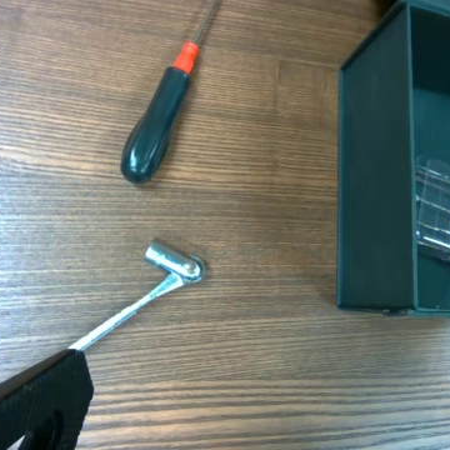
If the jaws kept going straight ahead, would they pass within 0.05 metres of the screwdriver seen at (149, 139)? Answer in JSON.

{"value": false}

